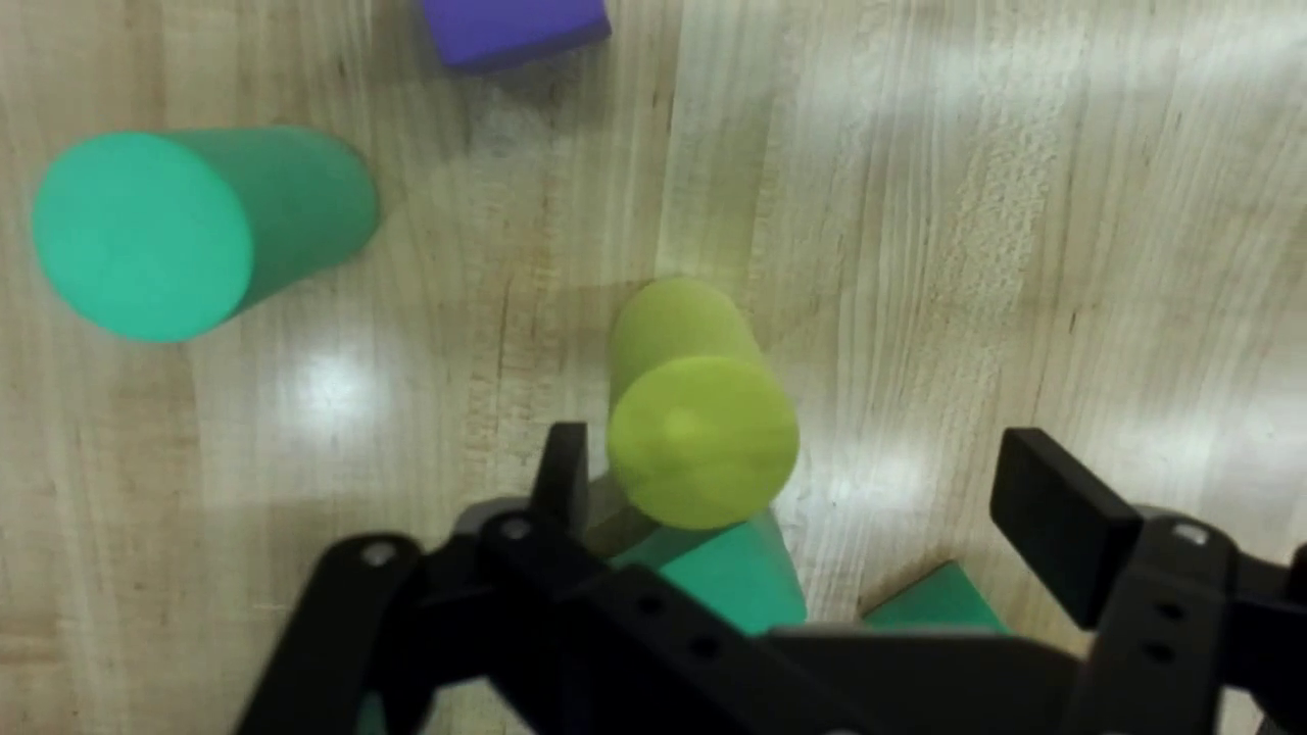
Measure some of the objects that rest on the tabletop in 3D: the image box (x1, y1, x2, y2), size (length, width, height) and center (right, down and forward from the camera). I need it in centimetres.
green cylinder: [33, 127, 378, 342], [3.7, 3.5, 7.9], [-9.1, -3.5, 17.1] cm

